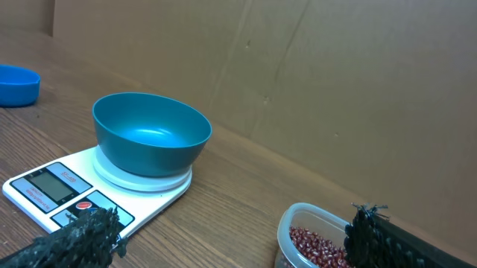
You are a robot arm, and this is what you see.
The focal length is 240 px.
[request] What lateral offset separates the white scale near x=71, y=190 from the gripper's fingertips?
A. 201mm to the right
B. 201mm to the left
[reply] B.
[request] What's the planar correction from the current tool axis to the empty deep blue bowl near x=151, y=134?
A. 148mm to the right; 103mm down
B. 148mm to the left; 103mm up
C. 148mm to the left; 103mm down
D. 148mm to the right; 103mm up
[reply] C.
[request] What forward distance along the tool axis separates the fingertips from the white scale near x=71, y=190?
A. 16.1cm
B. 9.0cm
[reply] A.
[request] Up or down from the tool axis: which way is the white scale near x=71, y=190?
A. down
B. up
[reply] A.
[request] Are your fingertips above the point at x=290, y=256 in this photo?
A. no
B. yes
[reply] B.
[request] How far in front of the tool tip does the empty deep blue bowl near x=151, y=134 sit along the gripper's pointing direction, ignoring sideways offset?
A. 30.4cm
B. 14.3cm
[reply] A.
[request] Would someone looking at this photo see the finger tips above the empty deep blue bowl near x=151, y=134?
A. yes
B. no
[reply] B.
